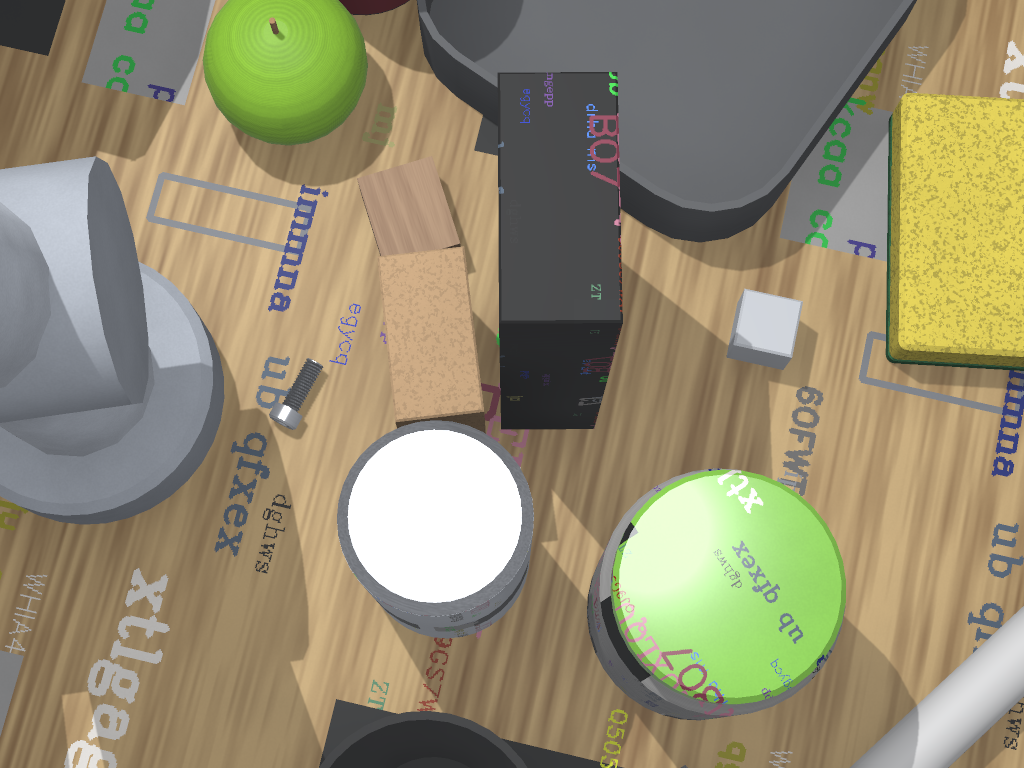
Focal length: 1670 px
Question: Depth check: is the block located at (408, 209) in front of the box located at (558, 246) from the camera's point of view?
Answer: no

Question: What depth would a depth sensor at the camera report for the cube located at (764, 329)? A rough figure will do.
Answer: 67 cm

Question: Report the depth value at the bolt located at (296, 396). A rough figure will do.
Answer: 68 cm

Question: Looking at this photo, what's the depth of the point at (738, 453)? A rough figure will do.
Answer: 69 cm

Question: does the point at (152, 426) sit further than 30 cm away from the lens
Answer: yes

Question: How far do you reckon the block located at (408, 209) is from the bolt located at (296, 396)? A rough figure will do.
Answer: 9 cm

